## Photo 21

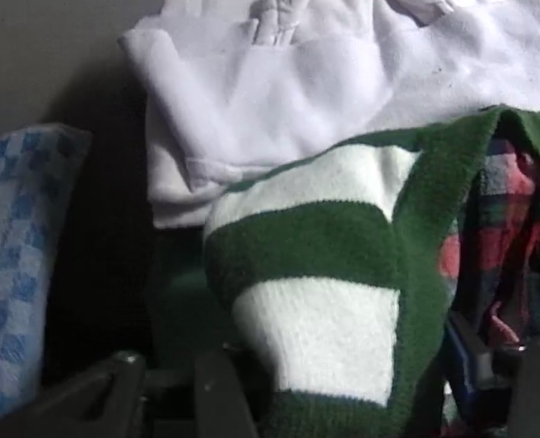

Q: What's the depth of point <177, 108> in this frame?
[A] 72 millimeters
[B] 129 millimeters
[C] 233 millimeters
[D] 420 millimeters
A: C
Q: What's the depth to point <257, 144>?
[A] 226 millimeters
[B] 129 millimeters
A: A
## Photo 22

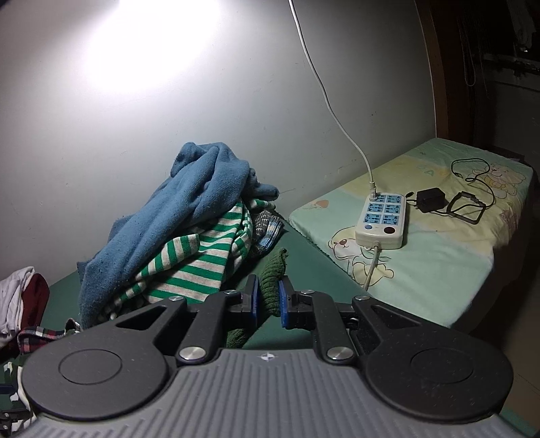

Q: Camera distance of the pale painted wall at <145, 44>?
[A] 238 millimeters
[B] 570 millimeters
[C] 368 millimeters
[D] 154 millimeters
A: C
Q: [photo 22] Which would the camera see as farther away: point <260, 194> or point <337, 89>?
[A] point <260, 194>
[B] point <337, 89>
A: B
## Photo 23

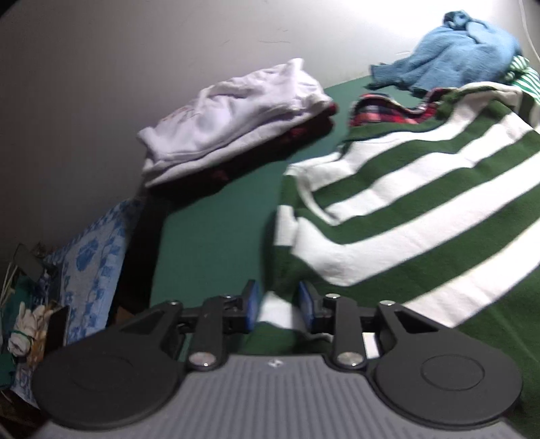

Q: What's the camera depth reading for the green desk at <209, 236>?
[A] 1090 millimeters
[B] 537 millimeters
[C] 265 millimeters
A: C
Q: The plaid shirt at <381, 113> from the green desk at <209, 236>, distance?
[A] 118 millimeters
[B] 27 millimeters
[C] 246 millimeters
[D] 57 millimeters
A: C
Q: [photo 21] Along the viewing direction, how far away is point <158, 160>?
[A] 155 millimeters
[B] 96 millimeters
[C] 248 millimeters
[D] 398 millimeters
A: C
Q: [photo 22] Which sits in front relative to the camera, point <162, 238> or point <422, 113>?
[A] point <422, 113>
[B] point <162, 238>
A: B
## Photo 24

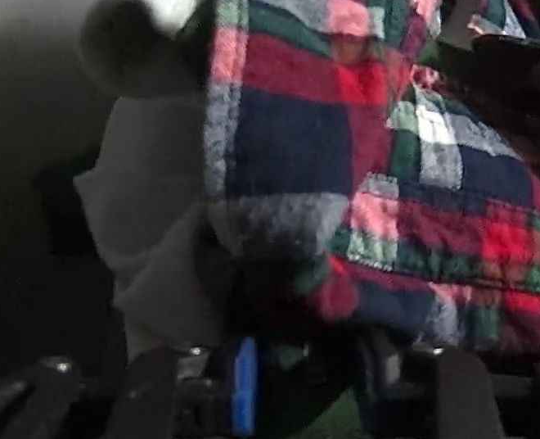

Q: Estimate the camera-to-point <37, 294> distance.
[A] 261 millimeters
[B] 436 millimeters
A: B
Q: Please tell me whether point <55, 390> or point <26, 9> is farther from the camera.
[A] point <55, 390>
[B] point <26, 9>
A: B
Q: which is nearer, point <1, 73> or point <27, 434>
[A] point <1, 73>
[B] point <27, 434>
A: B
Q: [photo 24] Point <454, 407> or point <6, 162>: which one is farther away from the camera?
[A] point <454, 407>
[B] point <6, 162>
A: B
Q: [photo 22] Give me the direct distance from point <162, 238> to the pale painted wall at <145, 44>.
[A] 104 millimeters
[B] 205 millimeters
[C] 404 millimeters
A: C
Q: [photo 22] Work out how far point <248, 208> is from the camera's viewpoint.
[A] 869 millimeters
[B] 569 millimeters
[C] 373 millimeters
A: C
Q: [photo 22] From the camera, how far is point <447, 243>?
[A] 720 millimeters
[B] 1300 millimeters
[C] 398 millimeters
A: C
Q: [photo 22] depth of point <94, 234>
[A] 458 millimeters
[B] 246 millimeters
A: A
